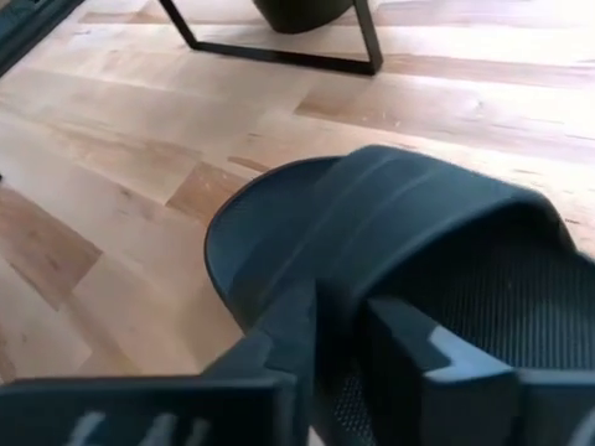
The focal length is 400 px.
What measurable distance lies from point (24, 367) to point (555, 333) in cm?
26.4

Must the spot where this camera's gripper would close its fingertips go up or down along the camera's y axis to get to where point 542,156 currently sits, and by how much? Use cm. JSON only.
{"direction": "up", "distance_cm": 4.9}

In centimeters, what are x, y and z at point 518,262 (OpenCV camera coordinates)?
(6.7, 1.2, 12.0)

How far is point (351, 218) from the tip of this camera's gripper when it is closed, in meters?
0.020

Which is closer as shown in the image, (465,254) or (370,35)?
(465,254)

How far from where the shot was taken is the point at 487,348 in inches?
4.13

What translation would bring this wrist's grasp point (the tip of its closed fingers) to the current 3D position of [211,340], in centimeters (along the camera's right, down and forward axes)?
(-5.3, 3.7, 8.3)

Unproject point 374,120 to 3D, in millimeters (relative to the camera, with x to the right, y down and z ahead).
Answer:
(45, -59, 232)

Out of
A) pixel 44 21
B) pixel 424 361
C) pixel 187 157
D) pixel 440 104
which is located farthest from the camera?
pixel 44 21

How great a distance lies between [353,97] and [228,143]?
0.089 meters

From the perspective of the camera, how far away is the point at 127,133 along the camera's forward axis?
33.6 cm

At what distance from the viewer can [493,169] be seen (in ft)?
0.607

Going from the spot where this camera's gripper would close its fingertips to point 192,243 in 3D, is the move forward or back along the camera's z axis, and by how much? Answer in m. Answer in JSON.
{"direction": "forward", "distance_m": 0.124}

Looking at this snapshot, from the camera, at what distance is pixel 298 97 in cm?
27.3

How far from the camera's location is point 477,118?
0.671ft

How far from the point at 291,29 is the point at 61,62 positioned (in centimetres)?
34.9

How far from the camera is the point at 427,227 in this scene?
98 millimetres

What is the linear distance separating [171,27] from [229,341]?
37.1 centimetres

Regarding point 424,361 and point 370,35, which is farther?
point 370,35

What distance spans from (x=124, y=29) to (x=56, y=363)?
41.1 cm

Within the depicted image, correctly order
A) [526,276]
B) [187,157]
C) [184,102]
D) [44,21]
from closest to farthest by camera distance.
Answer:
[526,276] → [187,157] → [184,102] → [44,21]

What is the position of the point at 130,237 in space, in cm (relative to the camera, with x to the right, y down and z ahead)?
(-10.7, 0.9, 25.8)

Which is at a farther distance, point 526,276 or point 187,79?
point 187,79

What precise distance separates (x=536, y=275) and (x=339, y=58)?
0.211 metres

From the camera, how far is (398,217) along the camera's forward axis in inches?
4.10

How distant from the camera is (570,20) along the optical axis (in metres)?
0.217

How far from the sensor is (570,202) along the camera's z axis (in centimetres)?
16.3
